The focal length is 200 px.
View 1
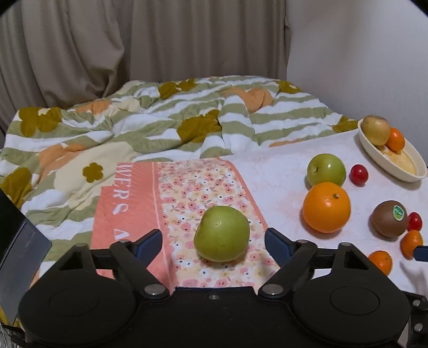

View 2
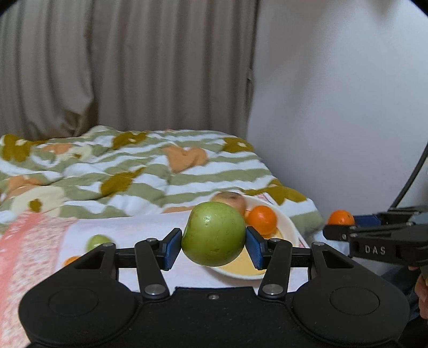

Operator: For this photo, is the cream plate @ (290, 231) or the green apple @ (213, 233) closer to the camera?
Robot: That would be the green apple.
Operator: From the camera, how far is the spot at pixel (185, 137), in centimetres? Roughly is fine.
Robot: Approximately 121 cm.
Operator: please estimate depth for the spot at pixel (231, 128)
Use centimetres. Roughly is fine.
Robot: 154 cm from the camera.
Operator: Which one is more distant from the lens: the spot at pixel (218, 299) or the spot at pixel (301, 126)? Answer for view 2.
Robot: I'd go with the spot at pixel (301, 126).
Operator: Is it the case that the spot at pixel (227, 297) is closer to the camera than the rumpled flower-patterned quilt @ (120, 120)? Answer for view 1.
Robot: yep
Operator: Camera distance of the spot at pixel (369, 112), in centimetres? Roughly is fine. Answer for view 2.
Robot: It's about 53 cm away.
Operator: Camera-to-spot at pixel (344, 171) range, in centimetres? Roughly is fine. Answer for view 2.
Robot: 69 cm from the camera.
